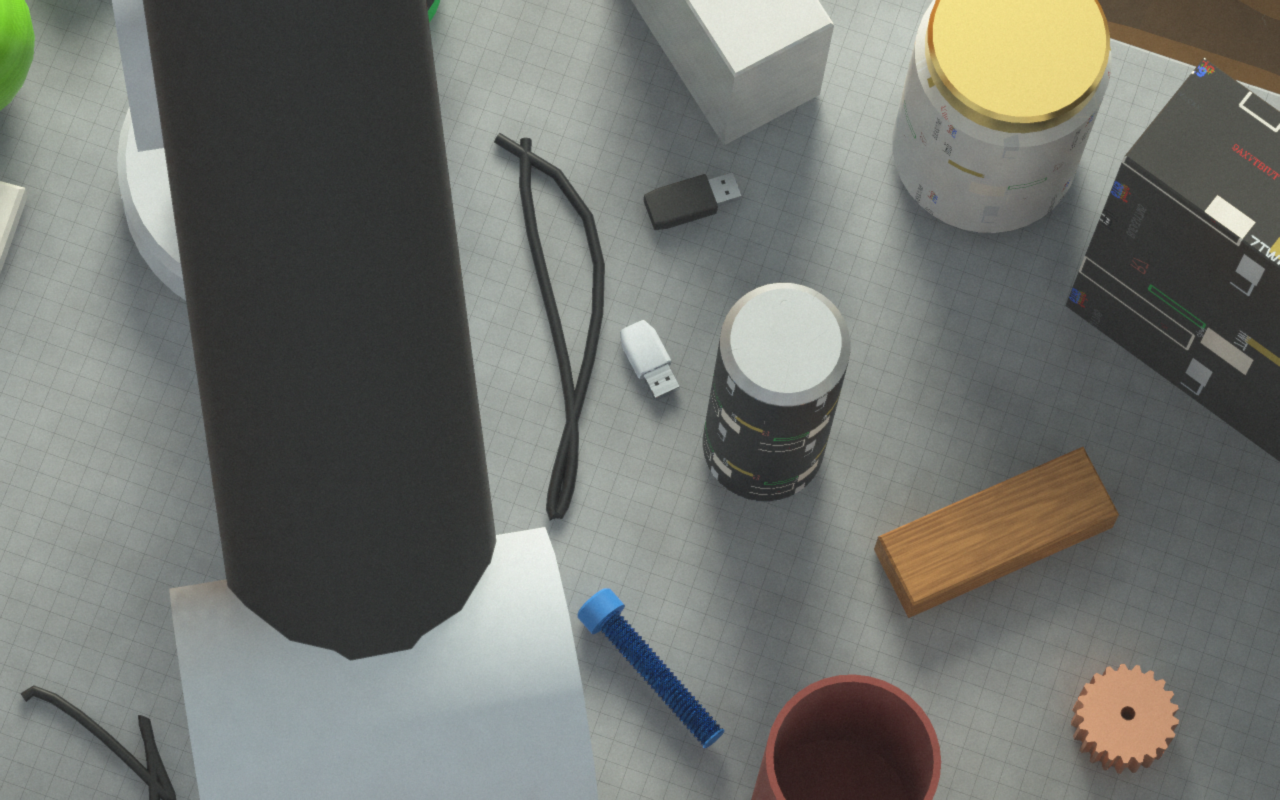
### The bolt near [648, 664] or pixel [1109, 11]: which one is farther away from the camera?
pixel [1109, 11]

### What's the camera's distance to the USB stick near [690, 200] in metres?
1.82

### Estimate how far from the lens pixel [285, 309] is. Give it in metres.
1.16

### The bolt near [648, 664] is how far from the can near [775, 391] in metres?
0.15

### camera to the can near [775, 391] distance pls
Give it in metres.
1.66

### Can you tell me whether pixel [21, 315] or pixel [195, 87] is closer to the camera?
pixel [195, 87]

### What's the camera's distance to pixel [505, 419] in metres?
1.79

